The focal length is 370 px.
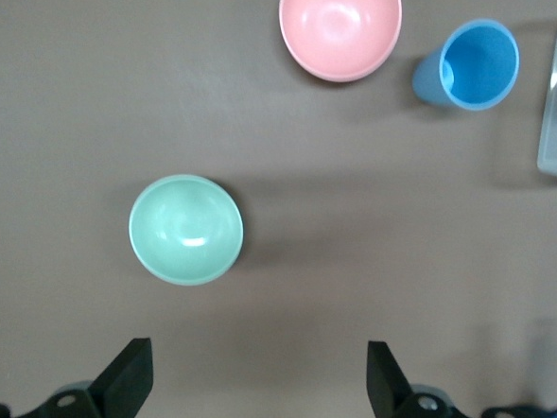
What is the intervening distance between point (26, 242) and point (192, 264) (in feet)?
0.755

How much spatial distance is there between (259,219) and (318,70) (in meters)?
0.206

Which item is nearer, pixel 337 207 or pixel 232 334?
pixel 337 207

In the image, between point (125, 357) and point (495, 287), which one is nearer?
point (125, 357)

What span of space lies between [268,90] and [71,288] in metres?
0.384

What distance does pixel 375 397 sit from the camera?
0.428ft

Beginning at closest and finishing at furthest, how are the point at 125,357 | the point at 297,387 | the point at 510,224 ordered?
the point at 125,357
the point at 510,224
the point at 297,387

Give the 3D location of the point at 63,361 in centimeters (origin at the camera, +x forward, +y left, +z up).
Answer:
(53.4, 31.4, -22.4)

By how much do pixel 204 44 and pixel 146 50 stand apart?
0.236ft

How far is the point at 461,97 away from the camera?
0.445m

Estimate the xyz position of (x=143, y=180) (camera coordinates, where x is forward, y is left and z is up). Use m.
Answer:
(0.488, 0.179, 0.038)

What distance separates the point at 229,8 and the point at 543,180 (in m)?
0.483

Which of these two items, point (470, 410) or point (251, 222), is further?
point (470, 410)

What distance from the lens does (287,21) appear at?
1.374 feet

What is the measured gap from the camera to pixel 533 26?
464 mm

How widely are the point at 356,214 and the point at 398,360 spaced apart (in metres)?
0.246

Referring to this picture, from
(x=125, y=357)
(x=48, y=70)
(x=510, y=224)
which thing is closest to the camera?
(x=125, y=357)

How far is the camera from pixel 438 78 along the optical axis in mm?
381

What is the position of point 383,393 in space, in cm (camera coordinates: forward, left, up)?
(12.0, -3.5, -6.2)

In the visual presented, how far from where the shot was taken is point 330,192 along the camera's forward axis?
49.8cm

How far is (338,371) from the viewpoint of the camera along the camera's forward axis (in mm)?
555

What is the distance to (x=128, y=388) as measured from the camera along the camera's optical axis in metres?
0.128

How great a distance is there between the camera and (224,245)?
479mm
